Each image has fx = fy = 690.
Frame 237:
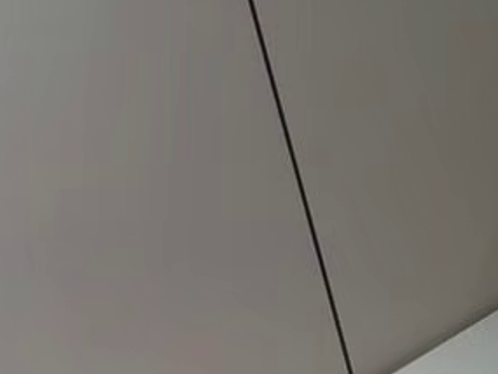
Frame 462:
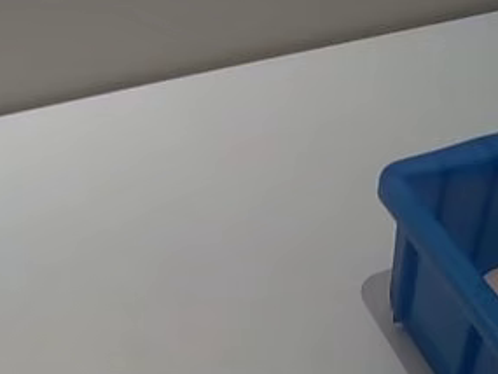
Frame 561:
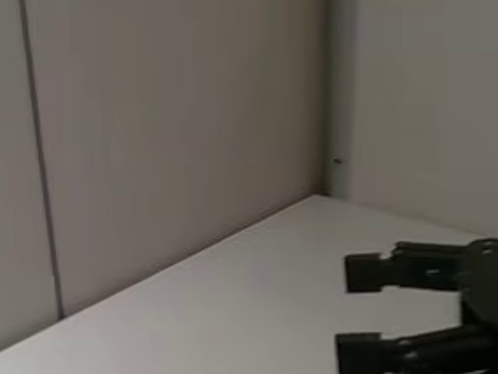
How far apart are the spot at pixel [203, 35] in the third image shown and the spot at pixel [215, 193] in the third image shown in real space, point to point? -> about 6.5 inches
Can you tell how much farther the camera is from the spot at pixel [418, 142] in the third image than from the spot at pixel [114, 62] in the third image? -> about 8.0 inches
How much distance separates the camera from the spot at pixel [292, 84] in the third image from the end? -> about 21.3 inches
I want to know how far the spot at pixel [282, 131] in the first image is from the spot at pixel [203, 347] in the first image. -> about 6.9 inches
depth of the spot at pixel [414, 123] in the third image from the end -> about 23.6 inches
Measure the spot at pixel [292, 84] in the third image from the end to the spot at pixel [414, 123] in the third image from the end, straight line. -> about 4.9 inches
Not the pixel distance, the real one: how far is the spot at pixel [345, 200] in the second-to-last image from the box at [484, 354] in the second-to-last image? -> about 5.8 inches
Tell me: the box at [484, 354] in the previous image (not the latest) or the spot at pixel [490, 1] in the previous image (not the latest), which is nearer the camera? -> the box at [484, 354] in the previous image (not the latest)
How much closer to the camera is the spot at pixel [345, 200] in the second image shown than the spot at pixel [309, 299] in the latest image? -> 10.8 inches
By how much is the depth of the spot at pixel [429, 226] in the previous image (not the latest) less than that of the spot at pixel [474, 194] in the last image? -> 21.0 inches
